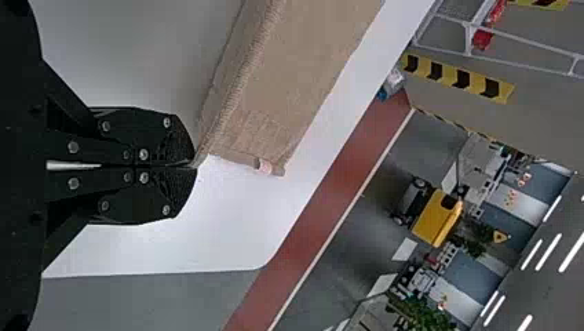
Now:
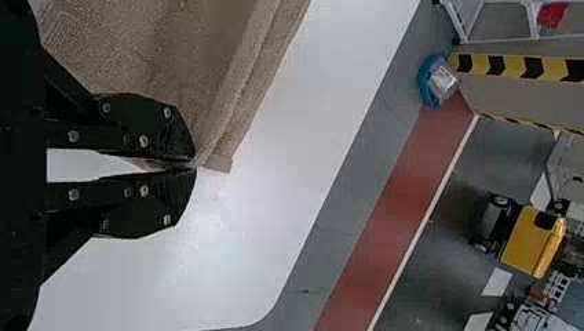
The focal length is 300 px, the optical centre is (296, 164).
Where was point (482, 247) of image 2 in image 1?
[399, 220]
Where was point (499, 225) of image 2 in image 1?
[415, 203]
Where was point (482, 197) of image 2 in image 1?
[406, 179]
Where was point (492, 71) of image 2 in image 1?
[432, 75]
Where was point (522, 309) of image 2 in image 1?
[419, 271]
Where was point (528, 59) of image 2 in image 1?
[460, 72]
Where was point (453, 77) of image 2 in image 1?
[401, 75]
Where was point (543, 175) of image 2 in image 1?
[454, 164]
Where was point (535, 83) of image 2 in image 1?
[461, 92]
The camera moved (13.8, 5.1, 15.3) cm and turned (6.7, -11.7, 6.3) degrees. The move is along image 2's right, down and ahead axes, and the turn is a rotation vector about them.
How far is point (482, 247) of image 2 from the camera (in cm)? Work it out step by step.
Match in image 1: (399, 220)
Lens distortion: small
Without the rotation = (399, 220) rotated by (-6.7, 11.7, -6.3) degrees = (487, 248)
Shift in x = 487 − 482 = 5 px, too small to triangulate
Depth ≈ 381.7 cm
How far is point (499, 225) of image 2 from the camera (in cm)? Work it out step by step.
Match in image 1: (415, 203)
Lens distortion: small
Without the rotation = (415, 203) rotated by (-6.7, 11.7, -6.3) degrees = (503, 227)
Shift in x = 503 − 499 = 4 px, too small to triangulate
Depth ≈ 378.6 cm
